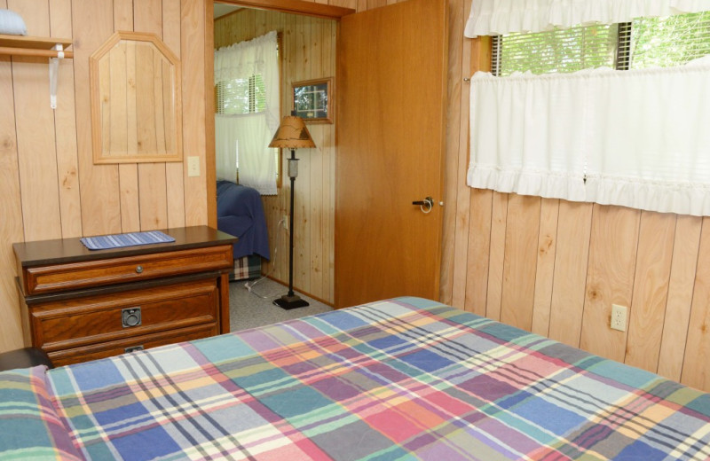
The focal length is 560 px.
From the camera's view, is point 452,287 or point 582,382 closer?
point 582,382

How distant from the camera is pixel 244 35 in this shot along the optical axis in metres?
5.38

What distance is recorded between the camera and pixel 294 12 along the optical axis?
3656mm

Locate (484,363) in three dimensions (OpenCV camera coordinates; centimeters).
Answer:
(38, 39, 163)

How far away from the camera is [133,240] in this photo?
273cm

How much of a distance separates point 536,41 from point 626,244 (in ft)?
3.74

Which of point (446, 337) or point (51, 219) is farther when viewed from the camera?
point (51, 219)

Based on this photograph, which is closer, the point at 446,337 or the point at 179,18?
the point at 446,337

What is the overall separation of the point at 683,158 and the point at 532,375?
1.40m

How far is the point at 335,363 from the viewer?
163 centimetres

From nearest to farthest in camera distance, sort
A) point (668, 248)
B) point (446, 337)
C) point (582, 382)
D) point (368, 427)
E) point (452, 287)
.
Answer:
point (368, 427) < point (582, 382) < point (446, 337) < point (668, 248) < point (452, 287)

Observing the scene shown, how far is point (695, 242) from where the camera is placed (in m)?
2.39

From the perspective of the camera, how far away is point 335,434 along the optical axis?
1246mm

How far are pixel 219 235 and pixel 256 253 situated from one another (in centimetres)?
203

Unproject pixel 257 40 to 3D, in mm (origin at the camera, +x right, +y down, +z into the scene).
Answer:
(-876, -1715, 5055)

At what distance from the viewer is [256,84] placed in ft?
16.8

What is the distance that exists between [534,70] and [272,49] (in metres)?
2.63

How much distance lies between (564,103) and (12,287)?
2842 millimetres

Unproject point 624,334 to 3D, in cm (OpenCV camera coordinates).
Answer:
(128, 49, 266)

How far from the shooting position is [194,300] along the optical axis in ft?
9.10

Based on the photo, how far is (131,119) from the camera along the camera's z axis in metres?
2.96

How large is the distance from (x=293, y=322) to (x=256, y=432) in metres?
0.71

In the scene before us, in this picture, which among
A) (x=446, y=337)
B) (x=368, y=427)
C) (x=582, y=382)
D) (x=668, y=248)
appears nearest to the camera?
(x=368, y=427)
